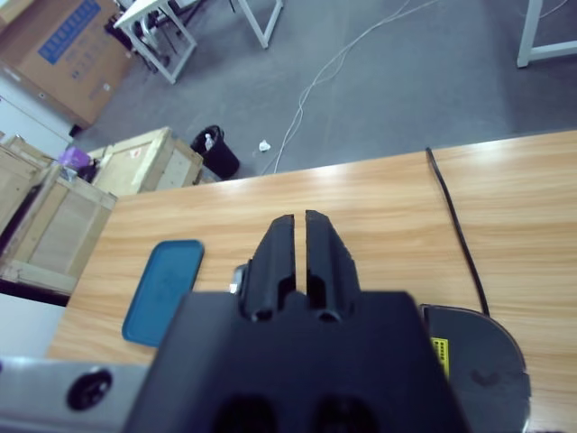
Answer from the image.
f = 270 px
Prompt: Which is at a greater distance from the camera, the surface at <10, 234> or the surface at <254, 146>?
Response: surface at <254, 146>

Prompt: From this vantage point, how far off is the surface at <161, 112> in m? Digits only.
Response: 3.11

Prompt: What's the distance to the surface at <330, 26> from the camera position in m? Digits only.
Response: 2.31

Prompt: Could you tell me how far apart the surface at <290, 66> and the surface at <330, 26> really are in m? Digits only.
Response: 0.49

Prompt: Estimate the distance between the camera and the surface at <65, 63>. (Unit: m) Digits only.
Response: 3.76

